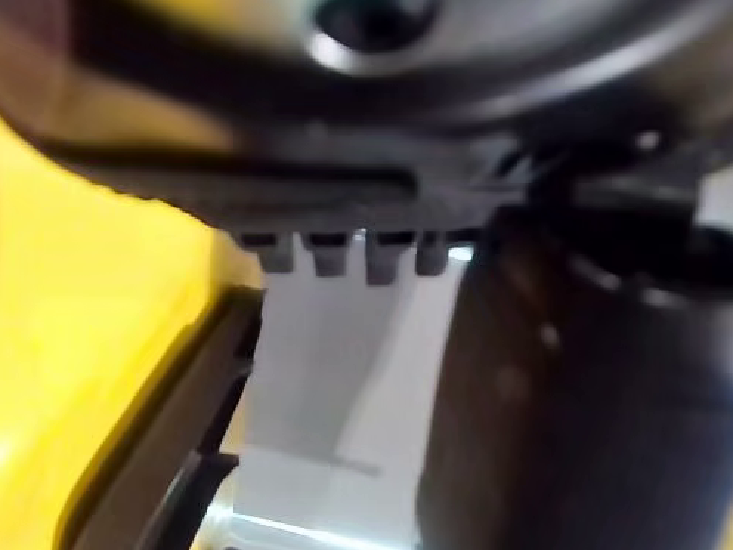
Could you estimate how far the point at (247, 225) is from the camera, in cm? About 7.7 cm.
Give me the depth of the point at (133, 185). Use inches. About 2.3 in.
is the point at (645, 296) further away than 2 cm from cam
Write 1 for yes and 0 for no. 1
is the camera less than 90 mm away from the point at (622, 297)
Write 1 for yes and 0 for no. 1
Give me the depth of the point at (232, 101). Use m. About 0.049 m.
